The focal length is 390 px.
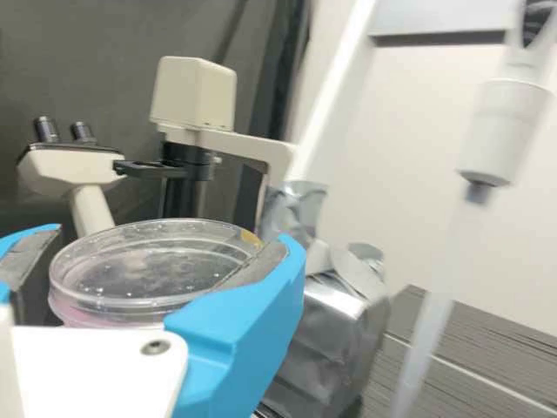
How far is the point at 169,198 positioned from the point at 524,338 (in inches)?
21.30

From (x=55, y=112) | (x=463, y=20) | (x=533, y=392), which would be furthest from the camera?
(x=55, y=112)

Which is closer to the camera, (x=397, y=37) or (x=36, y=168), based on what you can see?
(x=397, y=37)

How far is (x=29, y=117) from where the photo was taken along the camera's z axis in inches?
26.17

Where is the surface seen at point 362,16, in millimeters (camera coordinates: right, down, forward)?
(71, -162, 334)

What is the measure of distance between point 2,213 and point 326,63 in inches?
33.39

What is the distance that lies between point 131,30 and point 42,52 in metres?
0.177

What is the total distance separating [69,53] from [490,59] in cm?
84.3

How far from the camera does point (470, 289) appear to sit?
896 mm

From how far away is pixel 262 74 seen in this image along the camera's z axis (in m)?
1.120

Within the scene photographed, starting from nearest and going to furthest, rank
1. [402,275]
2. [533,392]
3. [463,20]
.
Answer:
[463,20]
[533,392]
[402,275]

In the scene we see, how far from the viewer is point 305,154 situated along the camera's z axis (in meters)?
0.331

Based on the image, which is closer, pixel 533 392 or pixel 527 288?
pixel 533 392

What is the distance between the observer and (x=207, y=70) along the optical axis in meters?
0.387

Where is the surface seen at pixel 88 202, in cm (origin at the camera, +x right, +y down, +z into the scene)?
(-24.5, -0.8, 50.9)

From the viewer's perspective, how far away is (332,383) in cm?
31.5

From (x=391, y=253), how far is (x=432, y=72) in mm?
443

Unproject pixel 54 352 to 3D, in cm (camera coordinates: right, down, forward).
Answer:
(-3.5, 2.3, 6.2)

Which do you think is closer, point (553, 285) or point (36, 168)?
point (36, 168)

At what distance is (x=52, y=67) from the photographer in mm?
671

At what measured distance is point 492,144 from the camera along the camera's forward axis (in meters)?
0.225

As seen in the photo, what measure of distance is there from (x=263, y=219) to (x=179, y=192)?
0.128 meters

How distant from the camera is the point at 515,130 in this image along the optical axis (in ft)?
0.723
